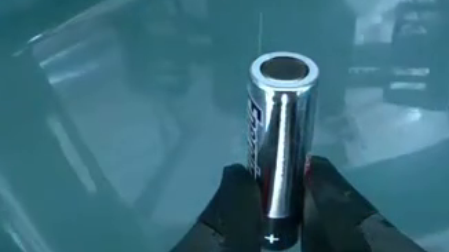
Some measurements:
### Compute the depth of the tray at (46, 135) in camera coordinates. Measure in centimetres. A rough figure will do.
Looks like 14 centimetres.

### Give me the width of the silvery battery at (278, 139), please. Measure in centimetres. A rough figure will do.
1 centimetre

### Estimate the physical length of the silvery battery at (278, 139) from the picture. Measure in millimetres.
It's 39 millimetres long.

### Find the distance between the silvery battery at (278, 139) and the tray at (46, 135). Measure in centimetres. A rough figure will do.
That's roughly 9 centimetres.

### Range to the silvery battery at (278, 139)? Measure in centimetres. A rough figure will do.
It's roughly 9 centimetres from the lens.

